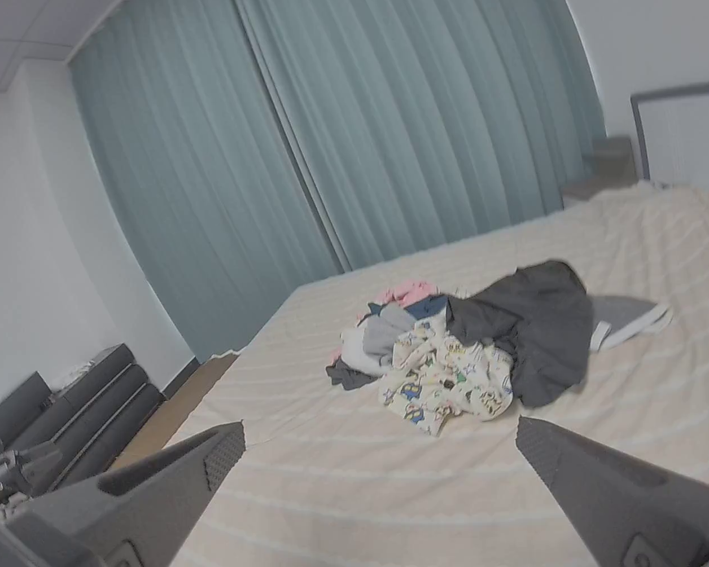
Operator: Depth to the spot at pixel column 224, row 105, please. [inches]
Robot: 60.1
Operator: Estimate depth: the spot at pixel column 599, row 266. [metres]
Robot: 0.663
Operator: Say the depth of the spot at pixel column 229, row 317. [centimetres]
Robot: 218.4
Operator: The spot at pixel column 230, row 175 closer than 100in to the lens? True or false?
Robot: true
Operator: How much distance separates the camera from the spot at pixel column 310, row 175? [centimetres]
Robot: 159.0
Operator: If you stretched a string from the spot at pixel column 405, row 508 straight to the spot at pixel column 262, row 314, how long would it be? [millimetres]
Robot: 1901
